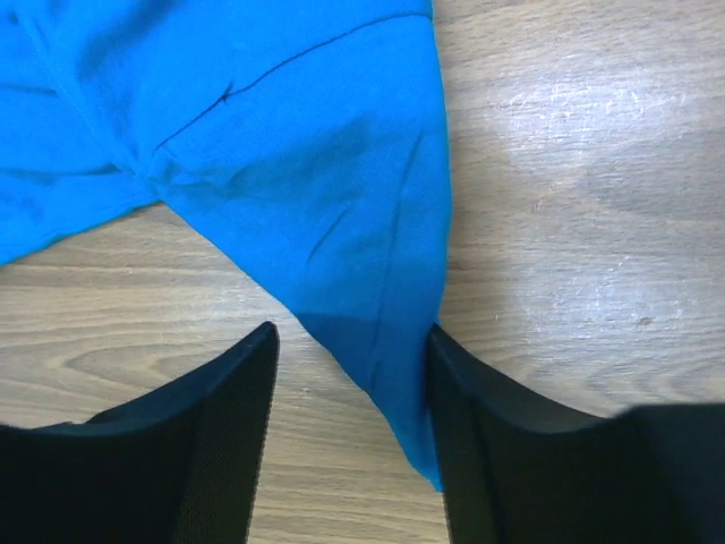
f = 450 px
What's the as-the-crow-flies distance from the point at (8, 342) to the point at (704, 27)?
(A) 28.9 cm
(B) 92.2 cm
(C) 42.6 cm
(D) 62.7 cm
A
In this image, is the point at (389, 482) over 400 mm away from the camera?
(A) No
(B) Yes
A
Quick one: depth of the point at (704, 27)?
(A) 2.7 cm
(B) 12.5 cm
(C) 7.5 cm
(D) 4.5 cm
B
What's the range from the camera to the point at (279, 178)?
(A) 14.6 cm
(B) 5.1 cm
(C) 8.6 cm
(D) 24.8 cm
A
